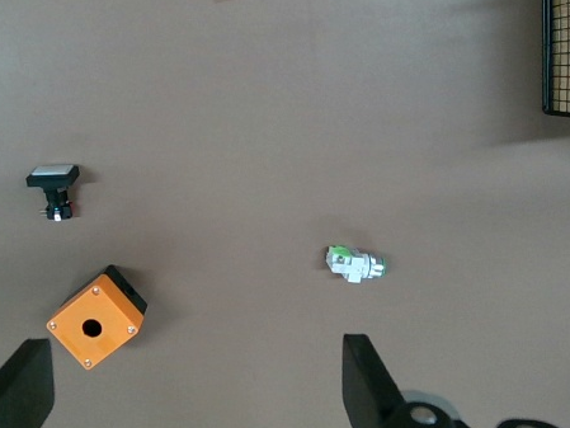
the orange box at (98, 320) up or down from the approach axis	down
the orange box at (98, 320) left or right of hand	left
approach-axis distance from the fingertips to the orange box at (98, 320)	35.9 centimetres
